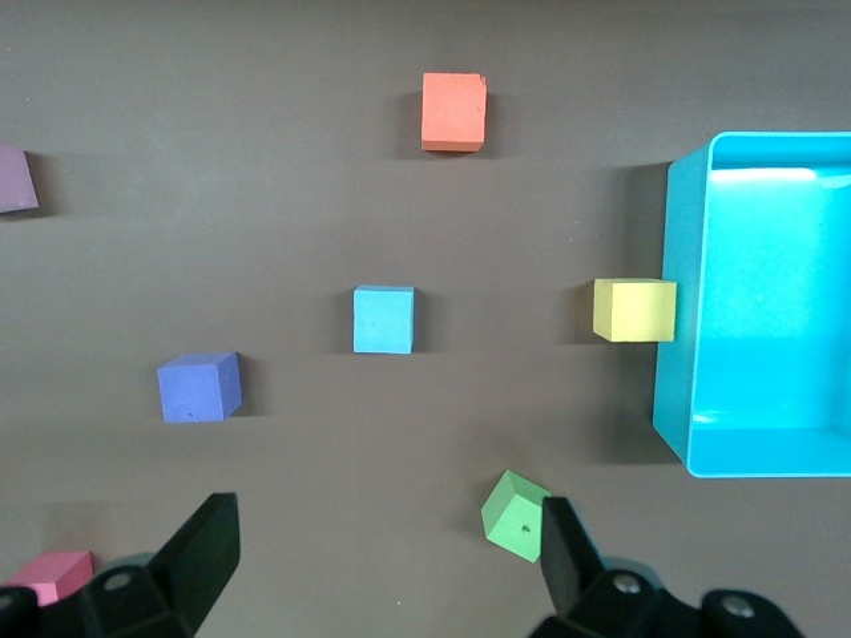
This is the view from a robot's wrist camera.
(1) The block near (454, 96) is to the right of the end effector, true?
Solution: Yes.
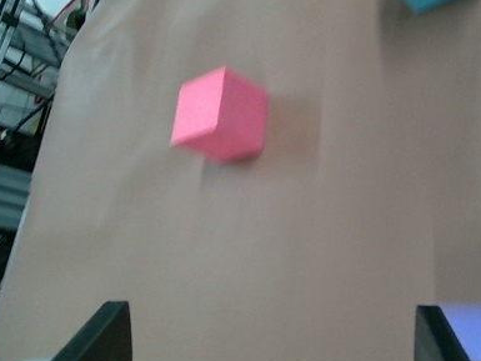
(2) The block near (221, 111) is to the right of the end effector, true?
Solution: No.
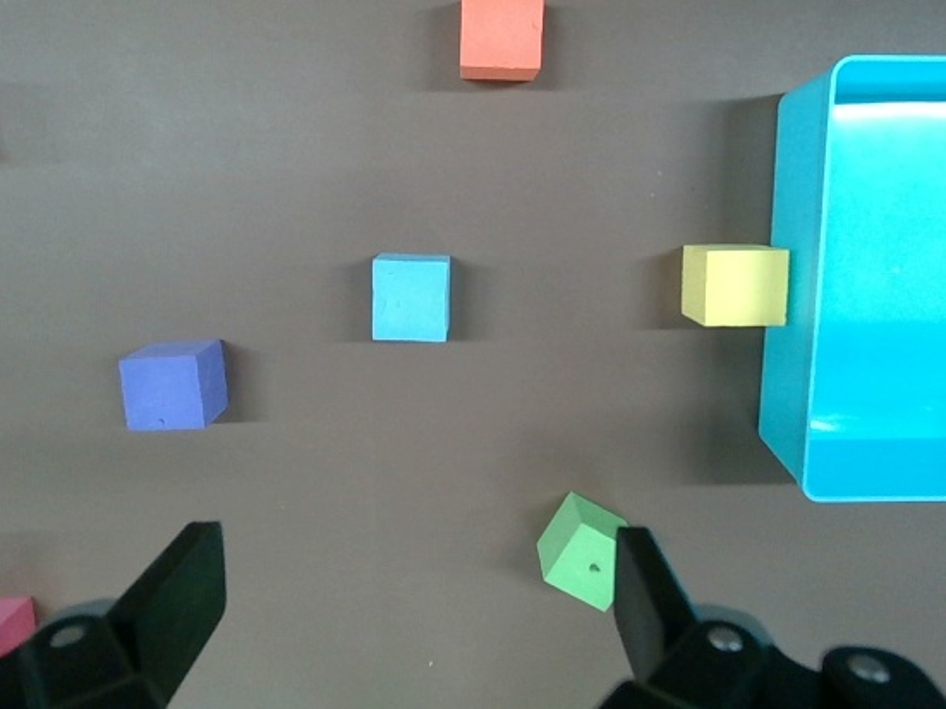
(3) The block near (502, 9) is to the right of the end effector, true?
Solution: Yes.
